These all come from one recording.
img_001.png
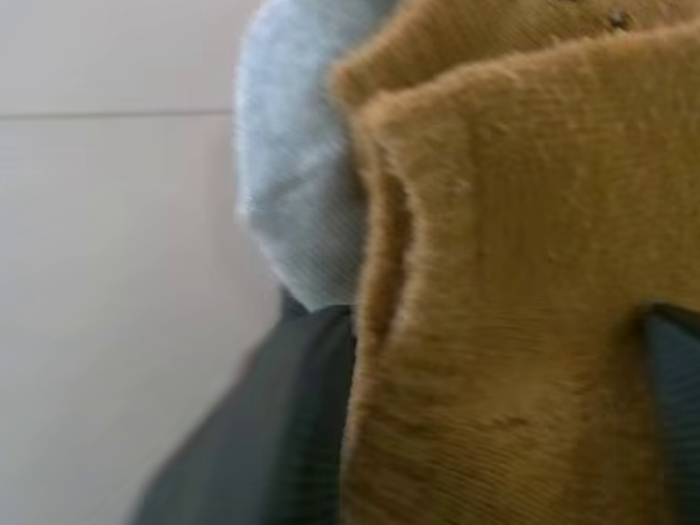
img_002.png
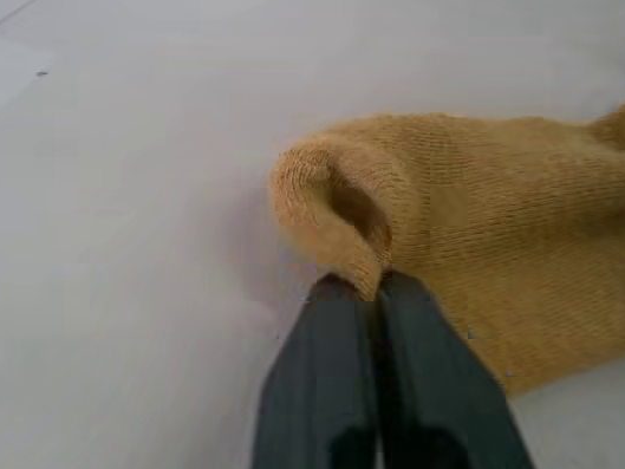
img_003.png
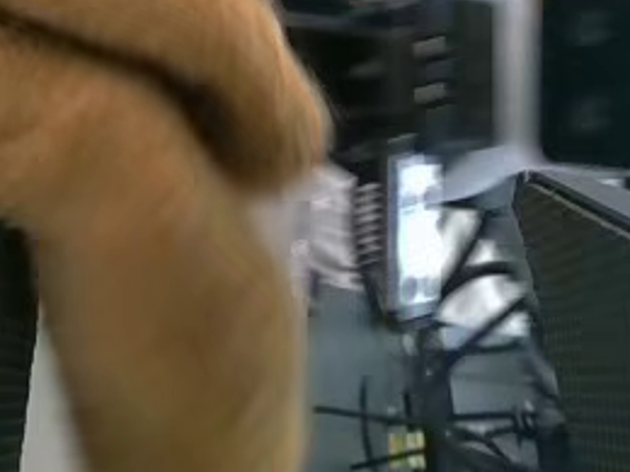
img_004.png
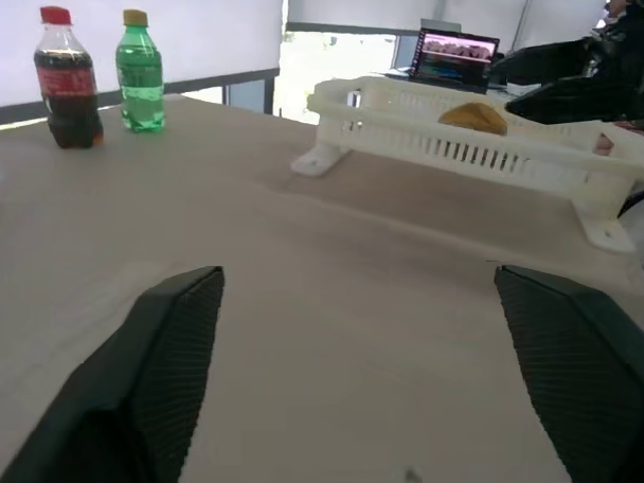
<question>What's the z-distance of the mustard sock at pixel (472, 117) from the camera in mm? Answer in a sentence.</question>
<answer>The distance from the camera to the mustard sock at pixel (472, 117) is 466mm.</answer>
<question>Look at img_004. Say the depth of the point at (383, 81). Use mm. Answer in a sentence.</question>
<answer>The distance between the camera and the point at (383, 81) comes out to 591mm.</answer>
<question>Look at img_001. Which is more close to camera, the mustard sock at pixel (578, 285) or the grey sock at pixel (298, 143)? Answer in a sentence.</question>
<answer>Between the mustard sock at pixel (578, 285) and the grey sock at pixel (298, 143), the one that comes first in depth is the mustard sock.</answer>
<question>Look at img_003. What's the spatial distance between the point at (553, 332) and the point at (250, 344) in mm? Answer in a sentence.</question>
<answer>distance from the point at (553, 332) to the point at (250, 344) is roughly 31mm</answer>
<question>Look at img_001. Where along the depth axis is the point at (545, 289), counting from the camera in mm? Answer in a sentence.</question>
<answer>By my estimate, the point at (545, 289) is 97mm from the camera.</answer>
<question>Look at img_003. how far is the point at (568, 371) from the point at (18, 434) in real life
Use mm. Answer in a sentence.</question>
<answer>The point at (568, 371) lies at a distance from the point at (18, 434) of about 52mm.</answer>
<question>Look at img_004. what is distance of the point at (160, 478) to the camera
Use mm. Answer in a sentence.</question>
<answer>From the lens, the point at (160, 478) is about 64mm away.</answer>
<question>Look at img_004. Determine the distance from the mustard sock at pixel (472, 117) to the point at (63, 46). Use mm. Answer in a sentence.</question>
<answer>The segment joining the mustard sock at pixel (472, 117) and the point at (63, 46) has a length of 466mm.</answer>
